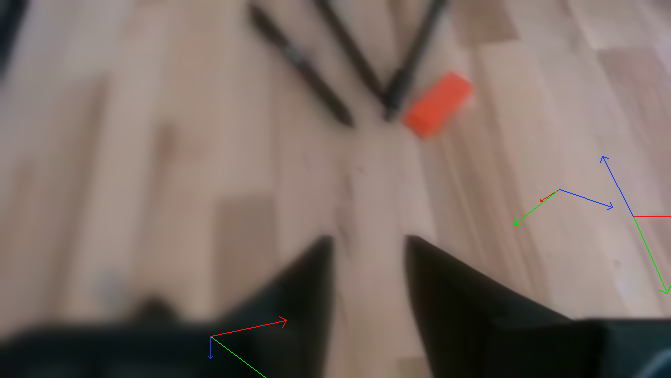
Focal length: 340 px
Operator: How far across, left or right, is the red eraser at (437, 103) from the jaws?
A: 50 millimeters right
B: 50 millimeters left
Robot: A
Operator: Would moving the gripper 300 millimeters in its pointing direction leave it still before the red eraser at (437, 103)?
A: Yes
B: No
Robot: B
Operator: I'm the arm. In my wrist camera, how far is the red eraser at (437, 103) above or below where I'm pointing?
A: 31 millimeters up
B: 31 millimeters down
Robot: A
